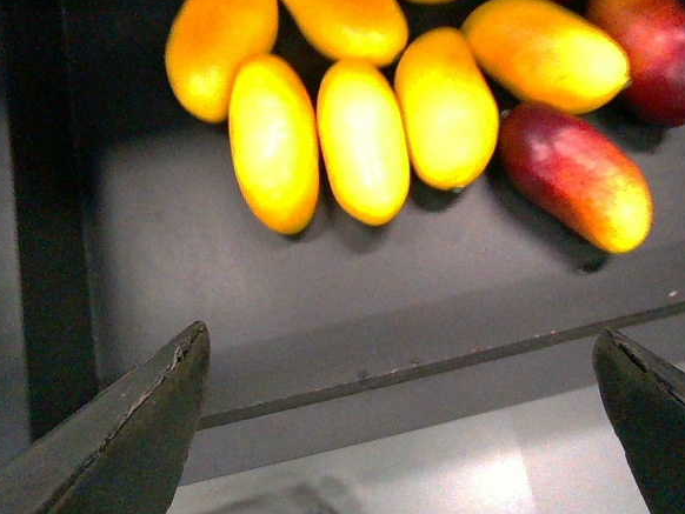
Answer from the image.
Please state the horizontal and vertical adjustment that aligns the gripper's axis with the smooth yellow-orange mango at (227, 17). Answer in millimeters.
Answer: The in-plane displacement from the gripper axis to the smooth yellow-orange mango at (227, 17) amounts to 104 mm left and 40 mm up.
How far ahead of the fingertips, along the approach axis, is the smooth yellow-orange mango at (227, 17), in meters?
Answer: The smooth yellow-orange mango at (227, 17) lies ahead of the gripper tips, along the gripper axis, by 0.283 m.
